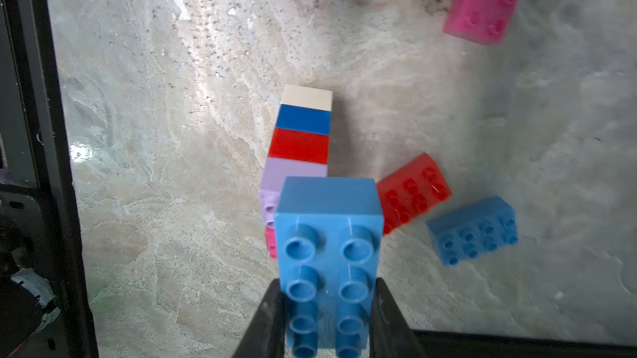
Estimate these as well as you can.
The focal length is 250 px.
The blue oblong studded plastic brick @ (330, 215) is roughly 31 mm across.
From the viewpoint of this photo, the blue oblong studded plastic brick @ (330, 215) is 75 mm away.
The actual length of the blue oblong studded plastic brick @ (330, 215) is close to 60 mm.
